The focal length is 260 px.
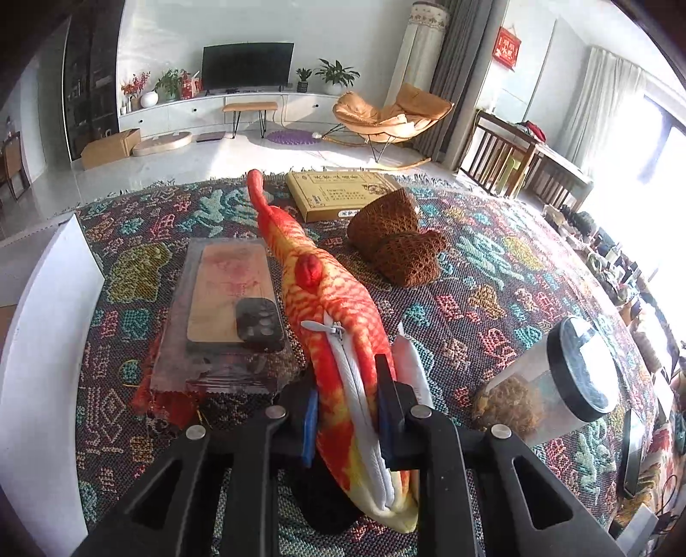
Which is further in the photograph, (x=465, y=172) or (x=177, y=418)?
(x=465, y=172)

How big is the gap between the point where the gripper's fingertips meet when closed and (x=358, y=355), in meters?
0.020

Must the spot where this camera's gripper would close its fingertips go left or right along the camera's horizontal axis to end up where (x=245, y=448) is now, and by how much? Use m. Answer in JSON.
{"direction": "left", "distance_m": 0.028}

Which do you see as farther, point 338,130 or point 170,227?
point 338,130

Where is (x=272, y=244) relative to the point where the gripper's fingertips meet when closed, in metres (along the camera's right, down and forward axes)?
(-0.048, -0.067, 0.032)

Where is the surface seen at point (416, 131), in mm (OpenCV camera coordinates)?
(518, -1227, 1666)

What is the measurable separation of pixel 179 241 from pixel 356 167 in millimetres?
1686

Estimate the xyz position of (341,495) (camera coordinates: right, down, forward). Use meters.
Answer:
(-0.004, 0.130, 0.135)

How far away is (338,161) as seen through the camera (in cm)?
176.3

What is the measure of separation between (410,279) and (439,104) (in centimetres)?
214.0

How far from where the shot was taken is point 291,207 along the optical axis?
1.217 ft

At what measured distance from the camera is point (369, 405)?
10.0 cm

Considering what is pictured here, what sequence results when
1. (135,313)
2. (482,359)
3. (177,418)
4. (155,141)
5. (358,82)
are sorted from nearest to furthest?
(177,418) → (135,313) → (482,359) → (155,141) → (358,82)

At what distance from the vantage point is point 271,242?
0.163m

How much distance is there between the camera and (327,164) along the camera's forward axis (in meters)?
1.708

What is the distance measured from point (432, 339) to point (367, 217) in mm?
158

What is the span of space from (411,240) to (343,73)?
2676mm

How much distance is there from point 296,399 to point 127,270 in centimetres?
30.1

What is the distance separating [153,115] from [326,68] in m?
1.767

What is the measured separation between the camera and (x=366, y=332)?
123 mm

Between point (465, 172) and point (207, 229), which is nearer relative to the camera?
point (207, 229)

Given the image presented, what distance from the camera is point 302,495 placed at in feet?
0.476

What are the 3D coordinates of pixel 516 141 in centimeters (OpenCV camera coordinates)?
(145.3, -131.2, 163.9)

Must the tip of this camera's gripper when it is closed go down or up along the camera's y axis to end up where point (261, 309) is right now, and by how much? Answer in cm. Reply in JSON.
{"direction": "up", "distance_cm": 2.3}

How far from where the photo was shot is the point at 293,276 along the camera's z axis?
0.465ft

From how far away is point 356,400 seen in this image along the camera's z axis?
10.1 centimetres

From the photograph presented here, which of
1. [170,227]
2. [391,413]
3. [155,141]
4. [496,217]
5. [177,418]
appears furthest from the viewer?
[155,141]
